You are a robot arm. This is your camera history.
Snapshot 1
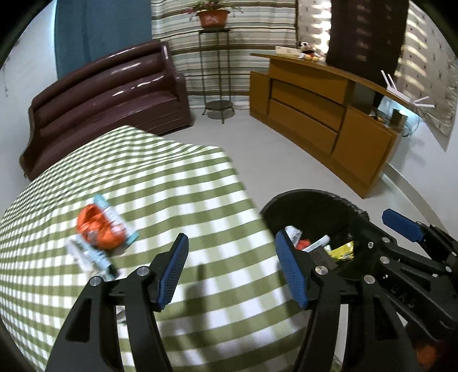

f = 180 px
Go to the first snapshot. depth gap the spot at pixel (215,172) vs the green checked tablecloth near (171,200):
3.6 cm.
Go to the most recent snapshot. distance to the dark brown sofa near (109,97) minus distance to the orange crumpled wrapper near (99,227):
115.6 cm.
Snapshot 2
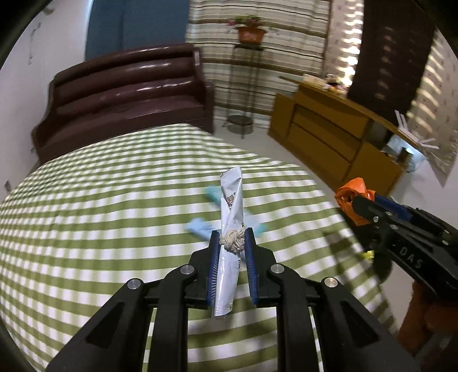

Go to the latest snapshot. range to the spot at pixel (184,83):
158.5 cm.
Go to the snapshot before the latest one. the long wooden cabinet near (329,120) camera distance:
91.9 cm.
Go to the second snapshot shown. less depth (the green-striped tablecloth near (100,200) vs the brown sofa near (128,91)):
The green-striped tablecloth.
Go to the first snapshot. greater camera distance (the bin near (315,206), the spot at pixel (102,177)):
The bin near (315,206).
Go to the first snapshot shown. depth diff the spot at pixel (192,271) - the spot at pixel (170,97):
-121.9 cm.
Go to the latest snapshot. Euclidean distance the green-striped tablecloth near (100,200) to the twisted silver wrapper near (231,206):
21.9 cm.
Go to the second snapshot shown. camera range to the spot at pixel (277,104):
153.2 cm.
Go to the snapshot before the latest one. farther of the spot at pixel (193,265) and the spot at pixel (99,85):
The spot at pixel (99,85).
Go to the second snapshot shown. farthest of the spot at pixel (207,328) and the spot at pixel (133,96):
The spot at pixel (133,96).
